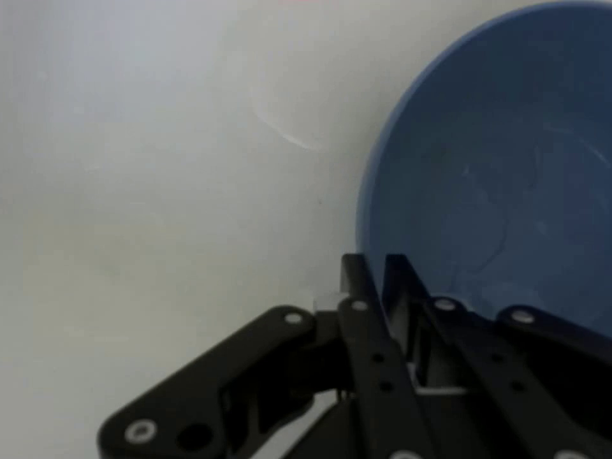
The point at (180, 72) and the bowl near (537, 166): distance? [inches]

Somewhere around 6.8 in.

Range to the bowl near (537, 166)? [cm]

21.8 cm, roughly.

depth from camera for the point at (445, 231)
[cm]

Its depth is about 21.9 cm.

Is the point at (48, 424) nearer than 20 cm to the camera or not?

No.

